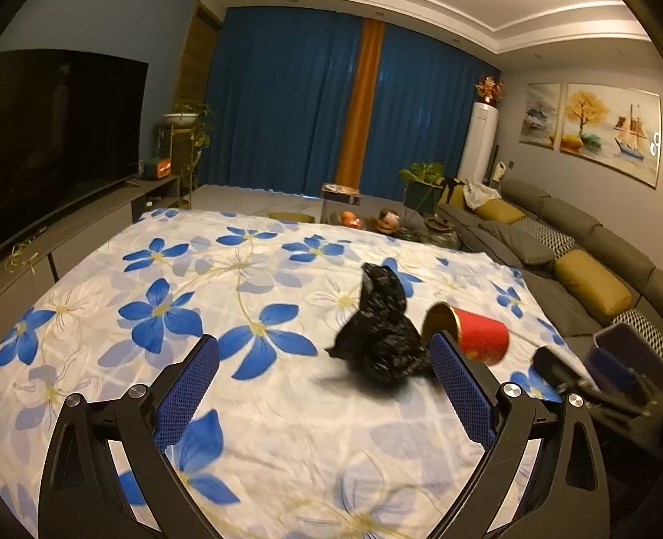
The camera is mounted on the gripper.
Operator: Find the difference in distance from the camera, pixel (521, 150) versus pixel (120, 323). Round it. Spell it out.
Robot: Seven feet.
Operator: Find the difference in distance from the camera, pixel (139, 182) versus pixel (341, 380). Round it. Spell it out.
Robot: Four feet.
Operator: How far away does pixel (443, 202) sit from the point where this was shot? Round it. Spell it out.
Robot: Eight feet.
